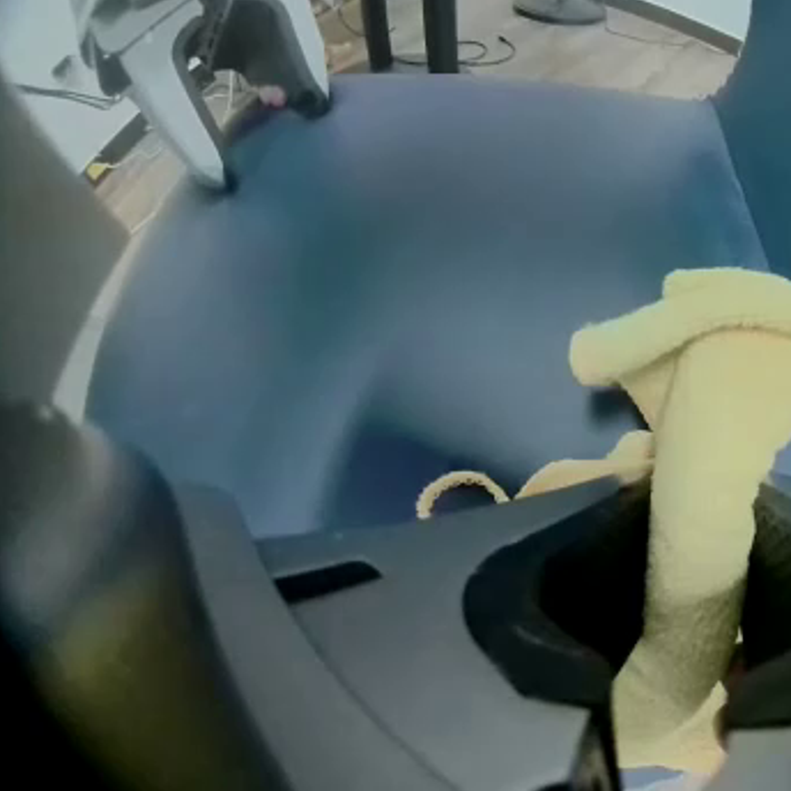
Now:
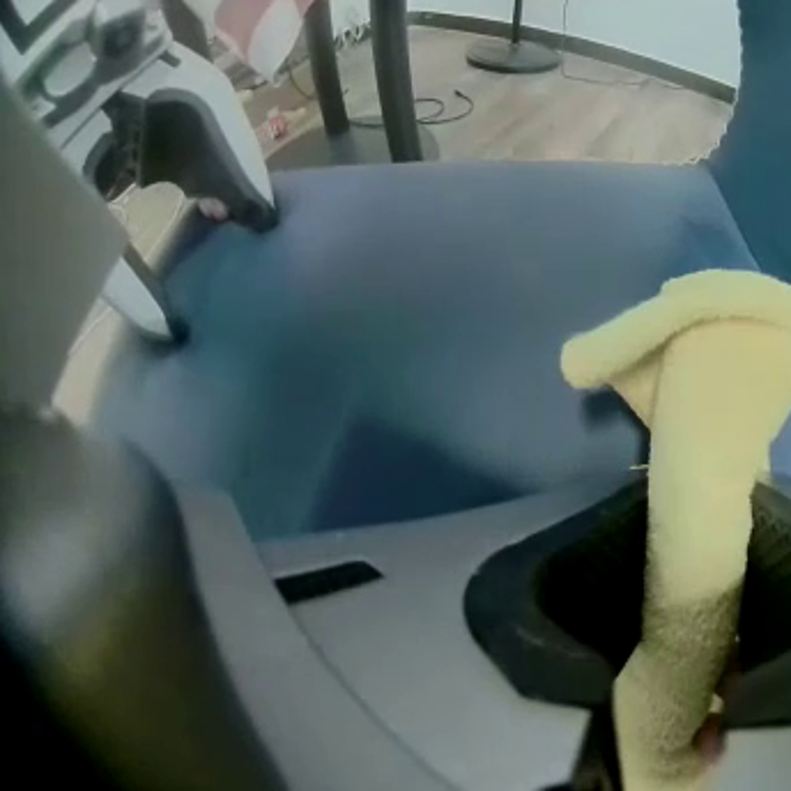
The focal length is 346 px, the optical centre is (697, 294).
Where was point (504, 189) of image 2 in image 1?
[529, 106]
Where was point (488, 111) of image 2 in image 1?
[530, 57]
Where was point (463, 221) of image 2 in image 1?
[490, 127]
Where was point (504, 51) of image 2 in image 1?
[551, 2]
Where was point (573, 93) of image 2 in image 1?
[615, 47]
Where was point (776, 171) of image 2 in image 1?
[767, 108]
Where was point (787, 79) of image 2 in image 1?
[784, 27]
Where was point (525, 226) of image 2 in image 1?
[541, 135]
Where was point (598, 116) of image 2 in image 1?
[637, 72]
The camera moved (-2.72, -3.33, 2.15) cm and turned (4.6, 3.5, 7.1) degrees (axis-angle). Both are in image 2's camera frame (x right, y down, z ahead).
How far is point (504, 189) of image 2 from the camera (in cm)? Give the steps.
In image 1: (529, 106)
Lens distortion: too large to triangulate
Depth by eye ≈ 18.5 cm
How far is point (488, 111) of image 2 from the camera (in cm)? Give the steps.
In image 1: (530, 57)
Lens distortion: too large to triangulate
Depth by eye ≈ 98.3 cm
